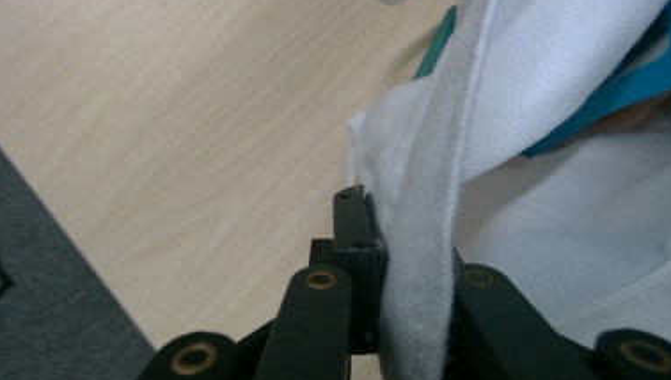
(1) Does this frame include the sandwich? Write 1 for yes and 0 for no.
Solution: 0
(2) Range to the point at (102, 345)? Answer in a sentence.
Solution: It's about 1.020 metres away.
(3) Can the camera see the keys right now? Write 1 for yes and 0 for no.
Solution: 0
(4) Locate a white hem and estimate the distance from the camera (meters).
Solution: (421, 270), 0.075 metres
